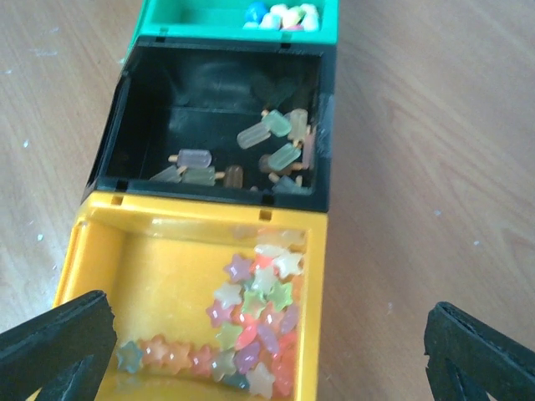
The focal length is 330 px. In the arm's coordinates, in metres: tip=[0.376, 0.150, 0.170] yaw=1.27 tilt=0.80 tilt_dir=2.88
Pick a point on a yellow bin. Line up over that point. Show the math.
Yellow bin: pixel (156, 252)
Spot straight below the gripper: (278, 317)
Error right in the image ≈ -0.097 m
Error up in the image ≈ 0.047 m
Image right, in the arm's axes = (cos(yaw), sin(yaw)) = (cos(1.27), sin(1.27)) = (0.296, 0.955)
Image up, in the arm's axes = (-sin(yaw), cos(yaw)) = (-0.955, 0.296)
Move = error right × image right + error up × image up = -0.097 × (0.296, 0.955) + 0.047 × (-0.955, 0.296) = (-0.074, -0.079) m
Target = tip + move = (0.376, 0.150) + (-0.074, -0.079) = (0.302, 0.071) m
Distance to move = √((-0.074)² + (-0.079)²) = 0.108 m
Already lined up (within 0.02 m)? 0.108 ≥ 0.02, so no
